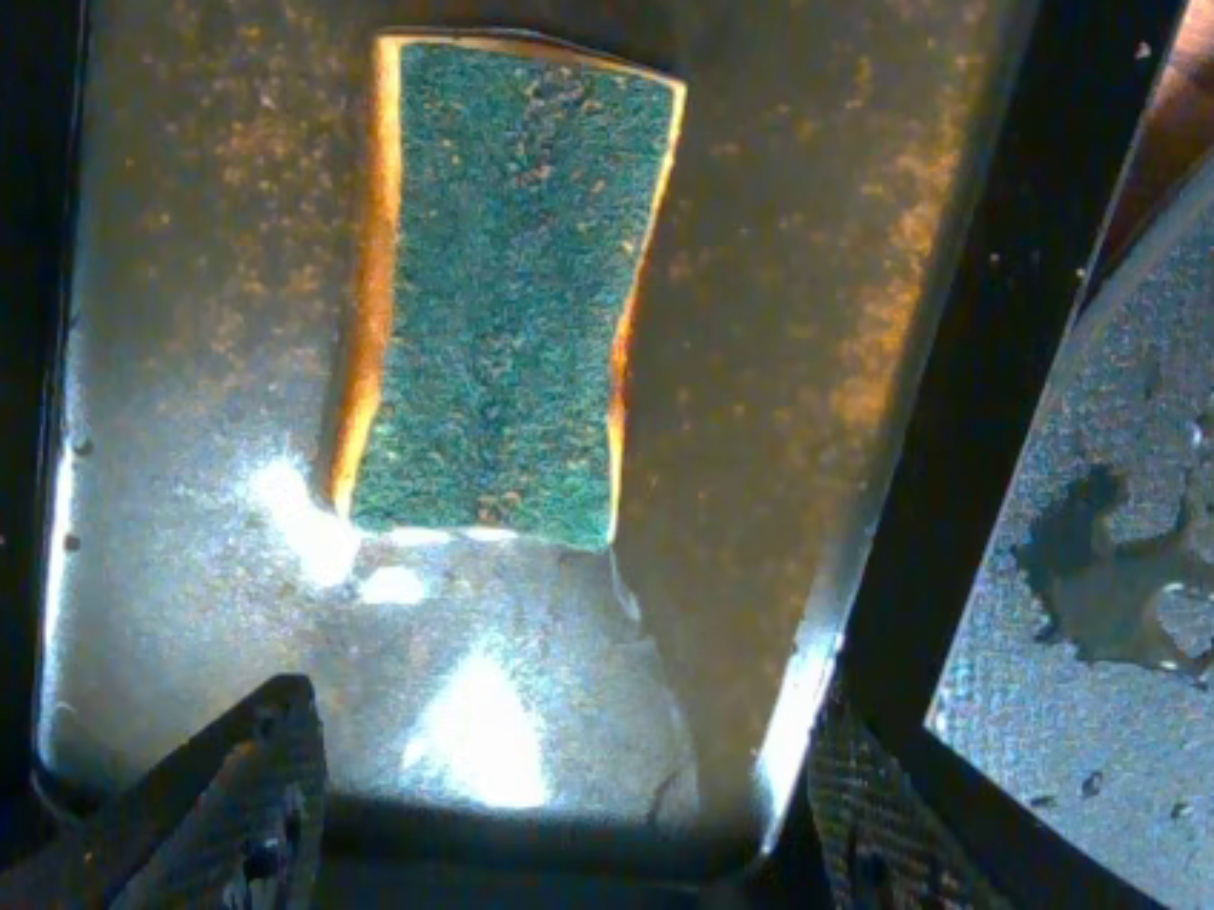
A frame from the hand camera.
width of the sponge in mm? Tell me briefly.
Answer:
roughly 48mm
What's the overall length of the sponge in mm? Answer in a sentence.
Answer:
I'd say 87mm.
